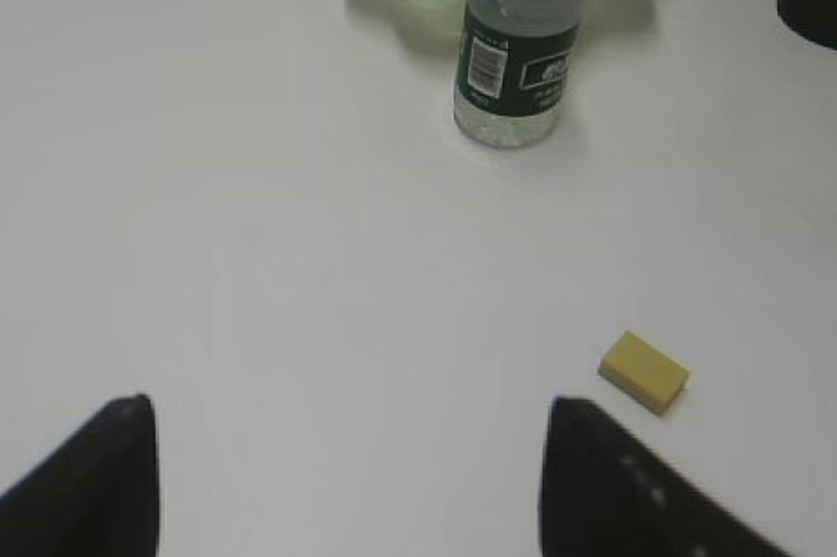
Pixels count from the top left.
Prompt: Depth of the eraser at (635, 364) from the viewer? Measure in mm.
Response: 382

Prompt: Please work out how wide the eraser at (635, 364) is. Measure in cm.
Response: 2.2

